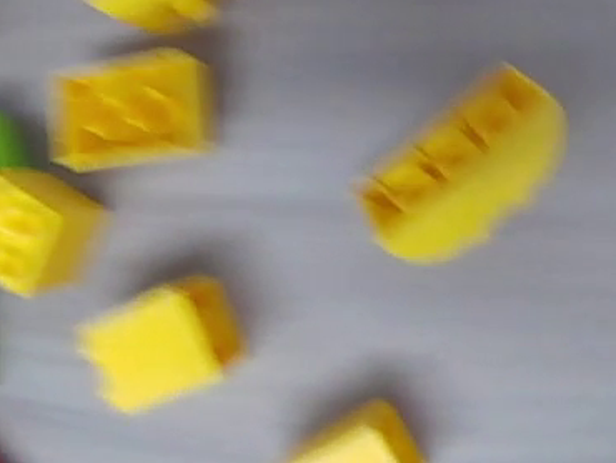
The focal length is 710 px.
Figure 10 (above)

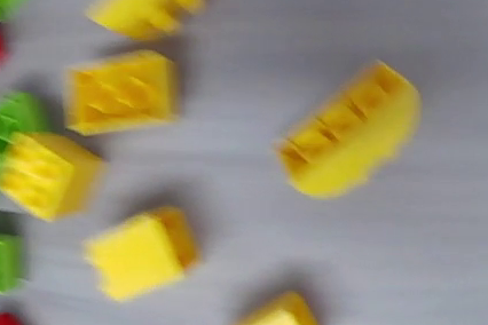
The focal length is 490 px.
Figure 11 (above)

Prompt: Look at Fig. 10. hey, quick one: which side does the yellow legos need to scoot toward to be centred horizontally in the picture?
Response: Right

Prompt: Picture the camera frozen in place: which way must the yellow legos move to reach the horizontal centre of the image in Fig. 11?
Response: Right

